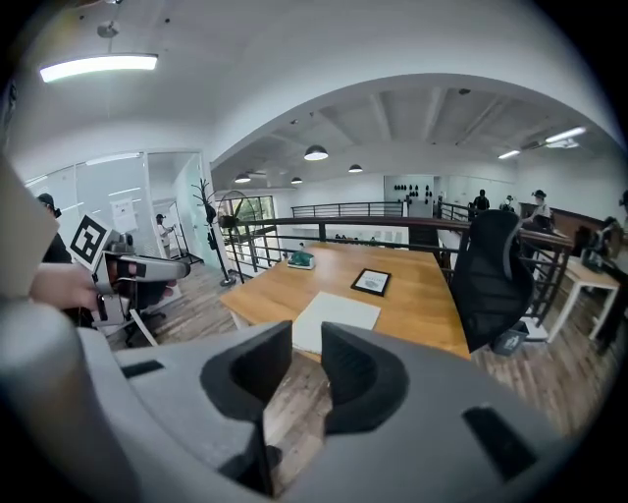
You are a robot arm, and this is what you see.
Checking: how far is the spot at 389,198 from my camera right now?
Estimated at 6.581 metres.

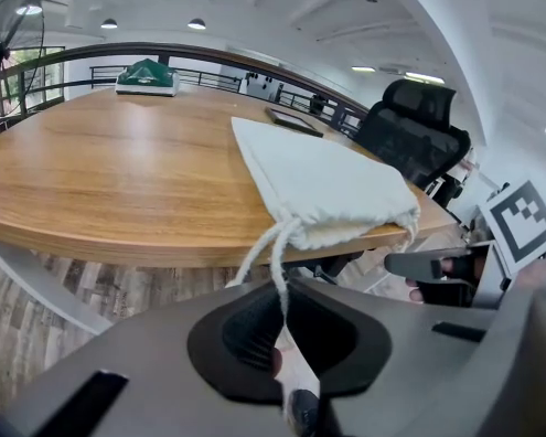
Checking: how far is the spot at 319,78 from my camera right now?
Estimated at 5.393 metres.

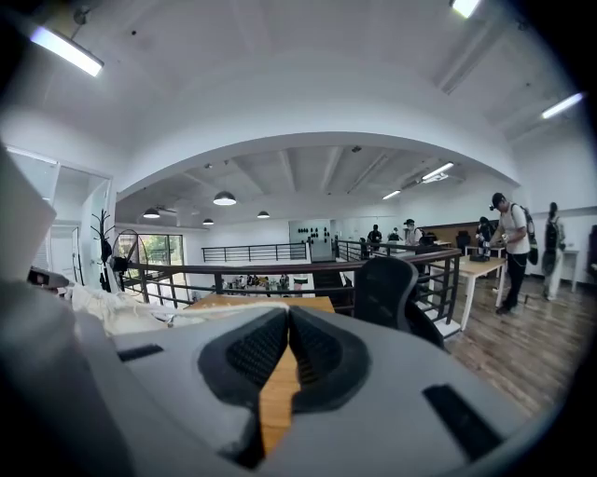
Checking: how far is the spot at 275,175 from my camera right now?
Estimated at 5.034 metres.

